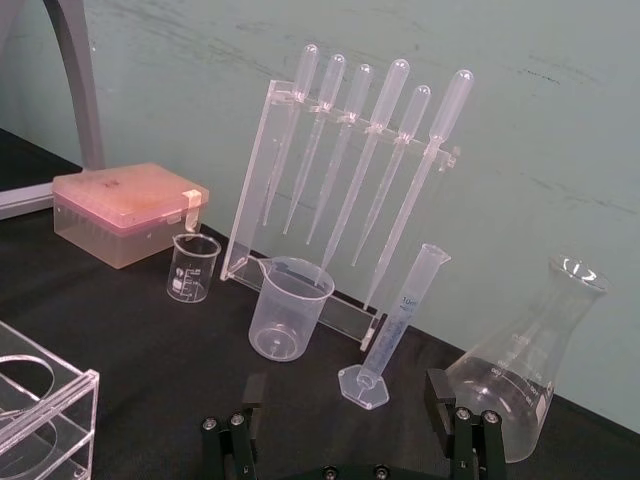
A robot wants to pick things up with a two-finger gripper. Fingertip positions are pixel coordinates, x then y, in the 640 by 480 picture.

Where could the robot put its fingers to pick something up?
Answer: [[237, 289], [334, 323]]

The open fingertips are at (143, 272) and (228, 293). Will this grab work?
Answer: Yes

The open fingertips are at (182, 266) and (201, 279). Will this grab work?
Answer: No

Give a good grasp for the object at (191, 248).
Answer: [[168, 254], [220, 291]]

